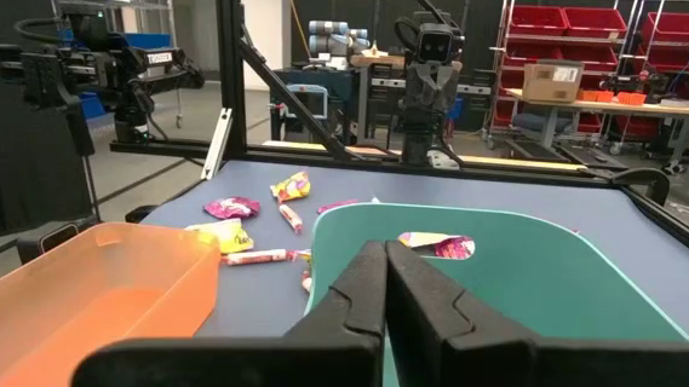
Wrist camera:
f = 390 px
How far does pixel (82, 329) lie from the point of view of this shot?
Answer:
0.330 metres
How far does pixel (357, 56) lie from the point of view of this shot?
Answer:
2.712 metres
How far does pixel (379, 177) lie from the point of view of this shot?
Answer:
0.718 metres
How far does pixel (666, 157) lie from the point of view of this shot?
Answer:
3.907 metres
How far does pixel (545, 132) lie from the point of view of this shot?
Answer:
3.022 metres
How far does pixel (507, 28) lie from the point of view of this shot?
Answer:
3.897 metres
